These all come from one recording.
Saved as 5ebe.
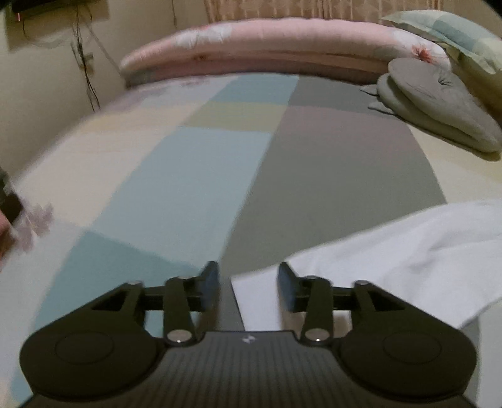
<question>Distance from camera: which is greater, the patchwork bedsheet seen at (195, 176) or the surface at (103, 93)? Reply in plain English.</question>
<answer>It's the surface at (103, 93).</answer>
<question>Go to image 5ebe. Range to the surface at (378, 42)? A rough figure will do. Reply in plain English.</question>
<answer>Close to 41 centimetres.</answer>
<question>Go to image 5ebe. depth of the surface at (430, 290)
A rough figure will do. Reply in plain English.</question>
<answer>It's 14 centimetres away.</answer>
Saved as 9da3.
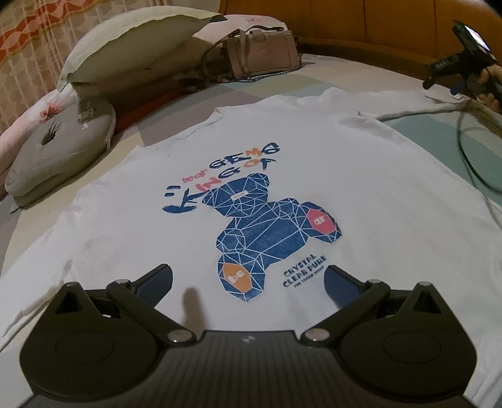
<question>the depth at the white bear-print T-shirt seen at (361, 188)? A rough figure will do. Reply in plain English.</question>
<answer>Maybe 20 centimetres.</answer>
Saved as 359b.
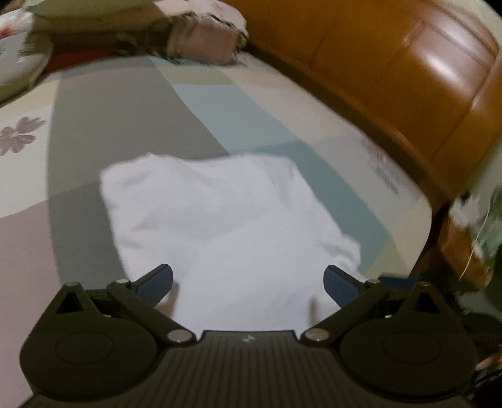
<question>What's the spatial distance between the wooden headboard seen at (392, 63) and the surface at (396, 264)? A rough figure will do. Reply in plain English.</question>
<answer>Around 58 centimetres.</answer>
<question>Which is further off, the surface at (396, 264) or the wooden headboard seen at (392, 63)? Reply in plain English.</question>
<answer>The wooden headboard seen at (392, 63) is the more distant one.</answer>
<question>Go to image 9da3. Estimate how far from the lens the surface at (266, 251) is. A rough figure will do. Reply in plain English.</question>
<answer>Around 17 centimetres.</answer>
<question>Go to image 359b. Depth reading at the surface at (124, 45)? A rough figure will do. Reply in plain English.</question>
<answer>I'd estimate 44 centimetres.</answer>
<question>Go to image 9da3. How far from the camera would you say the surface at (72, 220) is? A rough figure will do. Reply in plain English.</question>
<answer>Roughly 26 centimetres from the viewpoint.</answer>
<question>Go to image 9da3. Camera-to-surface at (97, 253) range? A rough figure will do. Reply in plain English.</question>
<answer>Estimated at 20 centimetres.</answer>
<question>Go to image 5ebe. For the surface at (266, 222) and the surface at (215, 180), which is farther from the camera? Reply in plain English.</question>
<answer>The surface at (215, 180) is the more distant one.</answer>
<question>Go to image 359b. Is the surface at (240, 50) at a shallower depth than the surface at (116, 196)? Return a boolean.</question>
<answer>False</answer>
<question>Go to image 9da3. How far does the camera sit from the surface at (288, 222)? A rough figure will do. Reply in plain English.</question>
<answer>Depth: 19 centimetres.</answer>
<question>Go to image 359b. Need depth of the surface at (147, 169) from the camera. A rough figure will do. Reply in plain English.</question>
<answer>Somewhere near 21 centimetres.</answer>
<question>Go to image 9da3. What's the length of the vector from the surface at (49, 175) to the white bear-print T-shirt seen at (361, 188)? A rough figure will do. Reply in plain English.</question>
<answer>Just about 51 centimetres.</answer>
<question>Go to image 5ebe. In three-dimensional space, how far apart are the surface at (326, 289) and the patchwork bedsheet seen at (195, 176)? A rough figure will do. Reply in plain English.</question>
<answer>The distance is about 22 centimetres.</answer>
